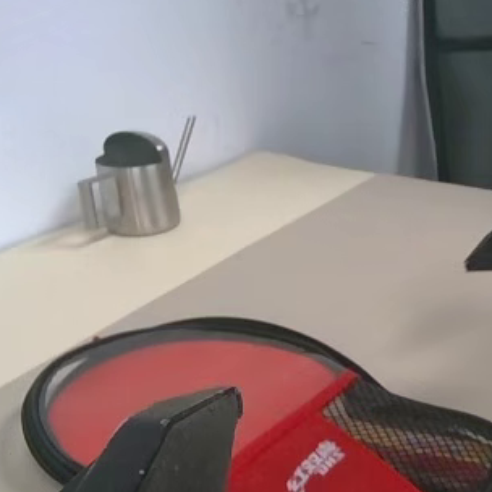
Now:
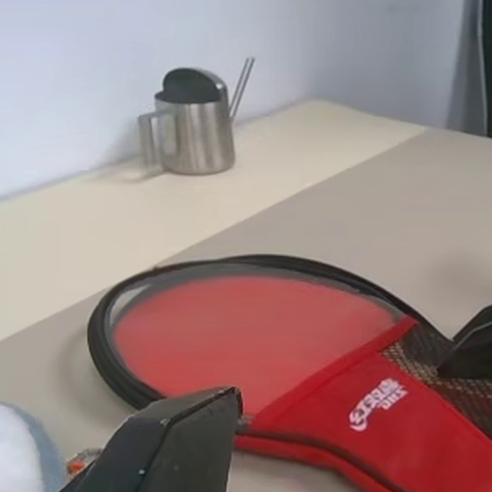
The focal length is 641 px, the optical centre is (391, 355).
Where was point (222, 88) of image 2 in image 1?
[163, 149]
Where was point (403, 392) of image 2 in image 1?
[341, 454]
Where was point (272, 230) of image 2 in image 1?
[216, 290]
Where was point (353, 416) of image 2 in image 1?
[291, 484]
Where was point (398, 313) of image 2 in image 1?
[339, 368]
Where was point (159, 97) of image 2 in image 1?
[99, 162]
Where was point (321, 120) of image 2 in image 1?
[267, 173]
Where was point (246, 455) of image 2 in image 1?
out of view
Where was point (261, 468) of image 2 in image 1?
out of view
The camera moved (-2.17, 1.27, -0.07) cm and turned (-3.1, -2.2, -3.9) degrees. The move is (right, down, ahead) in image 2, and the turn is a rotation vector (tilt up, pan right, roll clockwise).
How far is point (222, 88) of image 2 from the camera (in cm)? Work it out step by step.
Match in image 1: (163, 149)
Lens distortion: small
With the camera's turn undone = (163, 149) rotated by (3.1, 2.2, 3.9) degrees = (202, 98)
Disparity in x = 202 − 222 = -20 px
Pixels from centre = 202 − 391 = -189 px
Depth = (focal length × move right − pixels from centre × move ahead) / disparity = (641 × (-2.17) − (-189) × (-0.07)) / (-20) = (-1390.97 − 13.23) / (-20) = -1404.2 / (-20) = 70.2 cm
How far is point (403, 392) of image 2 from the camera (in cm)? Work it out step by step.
Match in image 1: (341, 454)
Lens distortion: small
With the camera's turn undone = (341, 454) rotated by (3.1, 2.2, 3.9) degrees = (361, 416)
Disparity in x = 361 − 403 = -42 px
Pixels from centre = 361 − 391 = -30 px
Depth = (focal length × move right − pixels from centre × move ahead) / disparity = (641 × (-2.17) − (-30) × (-0.07)) / (-42) = (-1390.97 − 2.1) / (-42) = -1393.07 / (-42) = 33.2 cm
